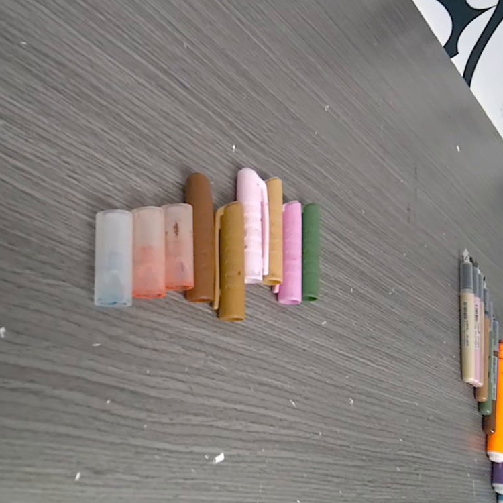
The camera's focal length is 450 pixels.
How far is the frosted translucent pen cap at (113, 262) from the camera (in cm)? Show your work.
Actual span ≈ 3.7 cm
Opposite edges: (113, 306), (115, 210)
Apparent span = √((115 − 113)² + (306 − 210)²) = 96 px
Distance from the camera = focal length × actual span ÷ apparent span = 450 × 3.7 ÷ 96 = 17.3 cm
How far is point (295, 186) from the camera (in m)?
0.29
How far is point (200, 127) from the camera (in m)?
0.24
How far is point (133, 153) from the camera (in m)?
0.21
